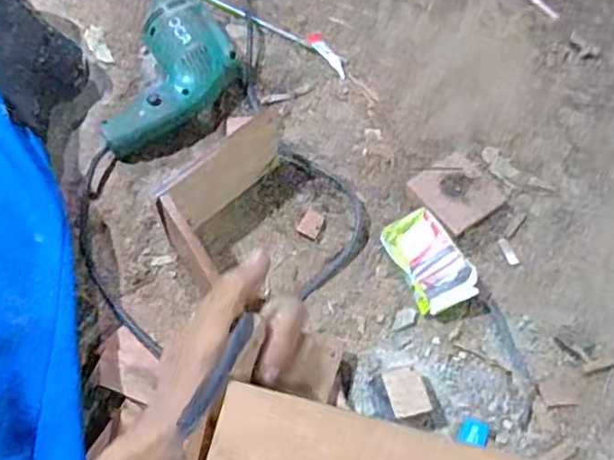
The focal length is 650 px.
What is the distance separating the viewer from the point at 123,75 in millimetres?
777

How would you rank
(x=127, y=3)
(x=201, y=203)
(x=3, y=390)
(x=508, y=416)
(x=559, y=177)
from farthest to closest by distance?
(x=127, y=3) → (x=559, y=177) → (x=201, y=203) → (x=508, y=416) → (x=3, y=390)

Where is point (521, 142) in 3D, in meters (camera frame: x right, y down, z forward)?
(0.250, -0.101, 0.761)

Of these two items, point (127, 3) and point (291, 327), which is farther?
point (127, 3)

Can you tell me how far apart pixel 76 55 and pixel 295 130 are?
0.859ft

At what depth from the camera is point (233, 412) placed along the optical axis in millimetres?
265

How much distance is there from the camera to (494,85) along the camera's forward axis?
2.648ft

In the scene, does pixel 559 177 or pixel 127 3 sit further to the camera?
pixel 127 3

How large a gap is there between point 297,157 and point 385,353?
24.1 centimetres

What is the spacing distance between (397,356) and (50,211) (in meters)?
0.348

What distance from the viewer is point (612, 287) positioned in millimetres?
662

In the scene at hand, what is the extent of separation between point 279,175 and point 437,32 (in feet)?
1.038

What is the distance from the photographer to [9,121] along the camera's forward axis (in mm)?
612

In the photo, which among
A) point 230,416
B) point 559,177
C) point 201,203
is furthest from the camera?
point 559,177

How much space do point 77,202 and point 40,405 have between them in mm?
252

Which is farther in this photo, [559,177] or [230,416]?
[559,177]

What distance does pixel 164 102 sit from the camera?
70.9 cm

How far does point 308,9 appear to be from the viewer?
0.852 m

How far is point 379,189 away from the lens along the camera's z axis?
69.6 centimetres

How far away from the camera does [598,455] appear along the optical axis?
57.0cm

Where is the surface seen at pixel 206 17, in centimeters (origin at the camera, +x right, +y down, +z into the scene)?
(-11.4, -23.8, 73.6)

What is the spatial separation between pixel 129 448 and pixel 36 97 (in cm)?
52.0

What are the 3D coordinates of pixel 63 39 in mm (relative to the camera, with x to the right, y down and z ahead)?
(-272, -213, 727)
